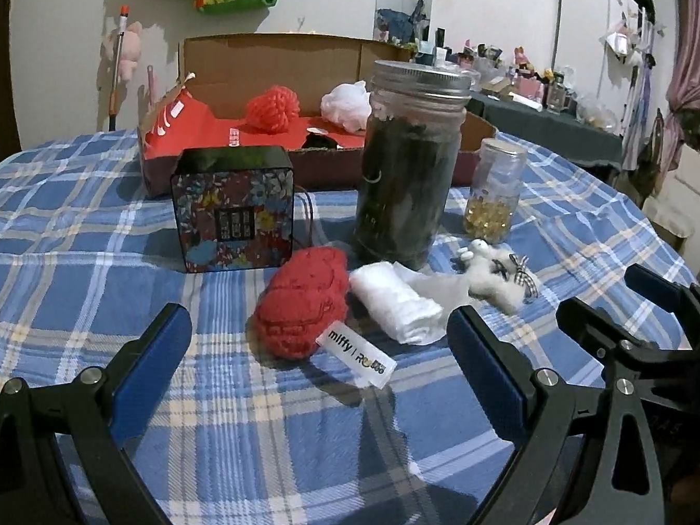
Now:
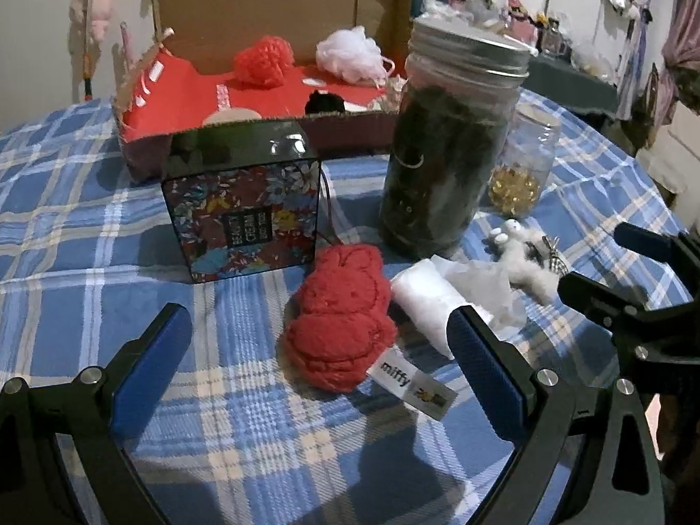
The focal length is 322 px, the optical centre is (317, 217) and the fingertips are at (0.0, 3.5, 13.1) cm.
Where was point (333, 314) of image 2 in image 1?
[292, 288]
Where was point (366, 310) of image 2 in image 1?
[321, 289]
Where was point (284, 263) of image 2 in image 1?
[265, 263]
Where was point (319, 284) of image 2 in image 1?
[286, 269]
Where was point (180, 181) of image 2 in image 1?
[184, 176]
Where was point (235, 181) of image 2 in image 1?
[226, 181]
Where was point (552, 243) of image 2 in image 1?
[519, 260]
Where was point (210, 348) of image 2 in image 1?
[191, 319]
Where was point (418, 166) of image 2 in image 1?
[378, 180]
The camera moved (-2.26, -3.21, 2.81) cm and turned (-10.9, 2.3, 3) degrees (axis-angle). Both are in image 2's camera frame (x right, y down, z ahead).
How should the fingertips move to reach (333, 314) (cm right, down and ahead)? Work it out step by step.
Match in image 1: (292, 288)
Lens distortion: small
Corrected for the turn = (292, 288) rotated by (10.9, -2.3, -3) degrees = (282, 227)
Shift in y = 227 − 314 = -87 px
Pixels from centre = 227 − 217 = 10 px
Depth = (focal length × move down − pixels from centre × move ahead) / shift = (322 × (-3.21) − 10 × 2.81) / (-87) = (-1033.62 − 28.1) / (-87) = -1061.72 / (-87) = 12.2 cm
Right of the camera = (x − centre x) × depth / focal length = (333 − 317) × 12.2 / 322 = 0.6 cm
Down from the camera = (y − centre y) × depth / focal length = (314 − 217) × 12.2 / 322 = 3.7 cm
From the fingertips = (right, down, depth) − fingertips = (0.6, 3.7, 12.2) − (0.0, 3.5, 13.1) = (0.6, 0.2, -0.9) cm
Between the fingers? yes
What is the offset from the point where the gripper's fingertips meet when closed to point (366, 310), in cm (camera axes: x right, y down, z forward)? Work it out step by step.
Match in image 1: (321, 289)
Lens distortion: small
Corrected for the turn = (321, 289) rotated by (10.9, -2.3, -3) degrees = (310, 227)
Shift in y = 227 − 310 = -83 px
Pixels from centre = 227 − 217 = 10 px
Depth = (focal length × move down − pixels from centre × move ahead) / shift = (322 × (-3.21) − 10 × 2.81) / (-83) = (-1033.62 − 28.1) / (-83) = -1061.72 / (-83) = 12.8 cm
Right of the camera ≈ 2.0 cm
Down from the camera ≈ 3.9 cm
From the fingertips = (right, down, depth) − fingertips = (2.0, 3.9, 12.8) − (0.0, 3.5, 13.1) = (2.0, 0.4, -0.3) cm
Between the fingers? maybe
